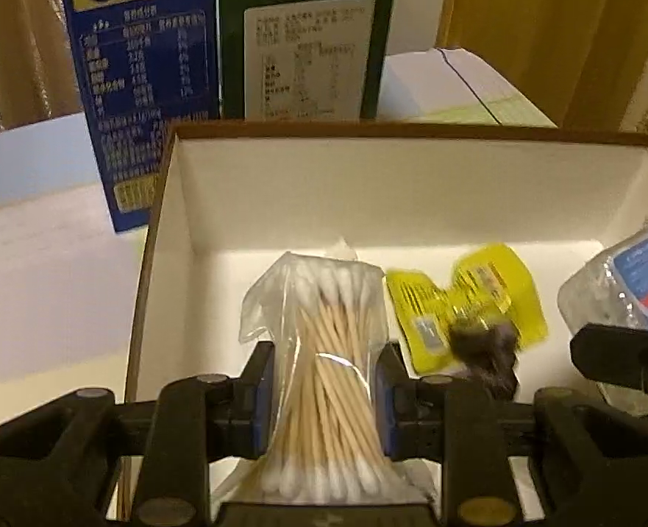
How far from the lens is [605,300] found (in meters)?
0.155

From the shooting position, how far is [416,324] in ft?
1.161

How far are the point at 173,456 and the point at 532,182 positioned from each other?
34.5 cm

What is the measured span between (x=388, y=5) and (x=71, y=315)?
0.307 metres

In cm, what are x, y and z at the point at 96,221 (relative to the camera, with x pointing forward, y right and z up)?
(40.8, -18.0, 3.1)

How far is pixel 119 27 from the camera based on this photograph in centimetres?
28.2

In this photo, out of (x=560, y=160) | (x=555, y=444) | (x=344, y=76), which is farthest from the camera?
(x=344, y=76)

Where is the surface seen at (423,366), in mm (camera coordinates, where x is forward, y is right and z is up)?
(333, 61, -64)

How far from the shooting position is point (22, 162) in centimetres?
44.4

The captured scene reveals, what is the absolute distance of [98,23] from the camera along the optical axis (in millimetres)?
273

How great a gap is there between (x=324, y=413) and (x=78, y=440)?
0.065 m

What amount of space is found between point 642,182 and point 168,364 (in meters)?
0.349

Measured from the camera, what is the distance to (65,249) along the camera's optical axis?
0.387 metres

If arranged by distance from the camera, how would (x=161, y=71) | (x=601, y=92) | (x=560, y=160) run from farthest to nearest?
(x=601, y=92)
(x=560, y=160)
(x=161, y=71)

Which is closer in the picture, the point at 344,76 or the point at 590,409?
the point at 590,409

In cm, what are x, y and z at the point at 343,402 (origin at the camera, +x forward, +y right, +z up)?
(13.1, 0.5, -3.4)

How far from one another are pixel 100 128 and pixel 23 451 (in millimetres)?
291

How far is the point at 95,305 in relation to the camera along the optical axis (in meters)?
0.359

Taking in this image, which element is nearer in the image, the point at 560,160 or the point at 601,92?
the point at 560,160

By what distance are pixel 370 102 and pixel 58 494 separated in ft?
1.262

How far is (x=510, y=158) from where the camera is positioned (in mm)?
345

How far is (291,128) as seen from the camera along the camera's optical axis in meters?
0.316

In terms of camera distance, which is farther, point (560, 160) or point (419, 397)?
point (560, 160)
